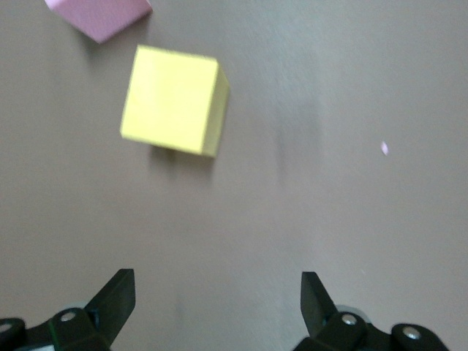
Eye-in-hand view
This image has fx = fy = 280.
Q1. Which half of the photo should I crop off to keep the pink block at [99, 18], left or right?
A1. Right

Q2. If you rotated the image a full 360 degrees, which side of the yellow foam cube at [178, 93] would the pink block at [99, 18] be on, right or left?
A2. Left

